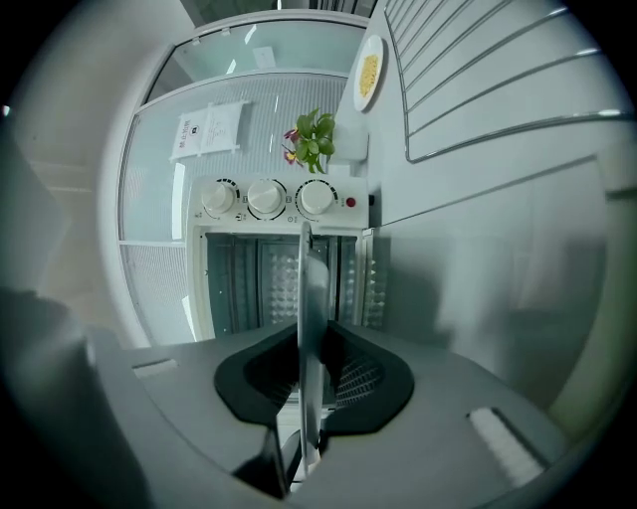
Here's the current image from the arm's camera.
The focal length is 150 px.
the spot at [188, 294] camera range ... 0.165m.
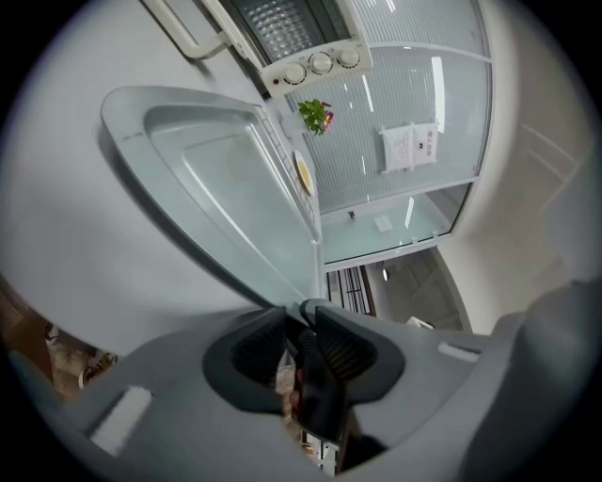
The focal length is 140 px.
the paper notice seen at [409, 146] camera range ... 0.735m.
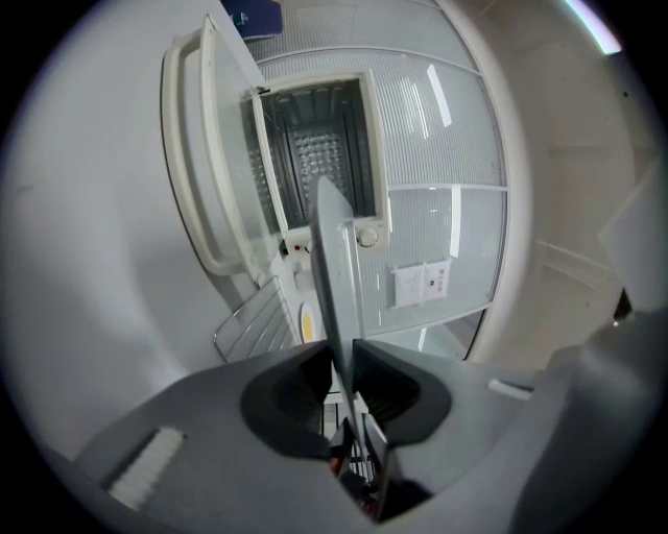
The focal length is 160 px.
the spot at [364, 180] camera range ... 0.351m.
